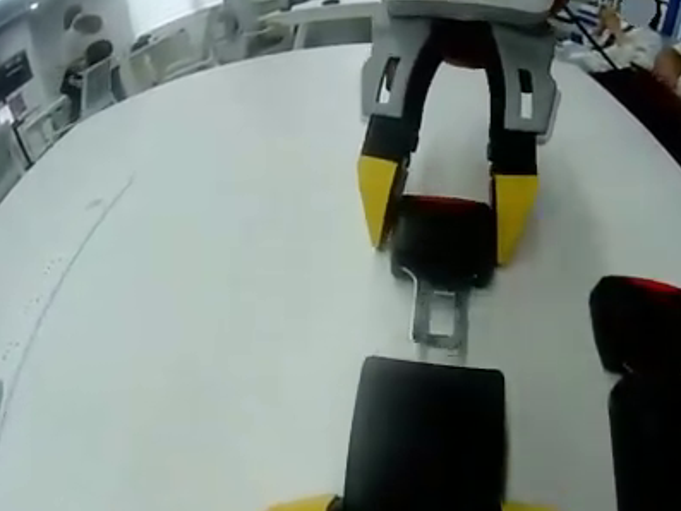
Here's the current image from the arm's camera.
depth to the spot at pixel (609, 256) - 0.18 meters
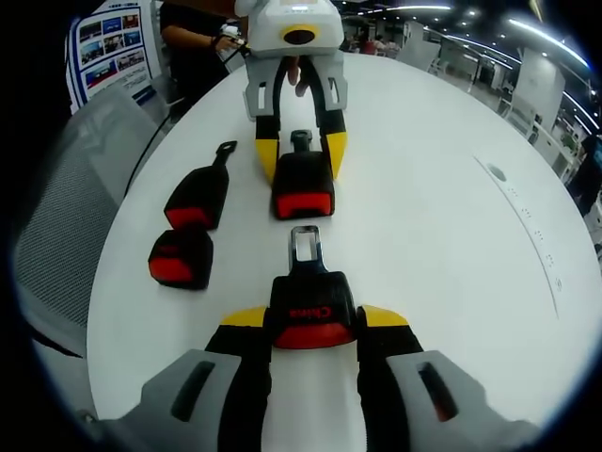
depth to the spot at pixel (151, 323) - 0.10 meters
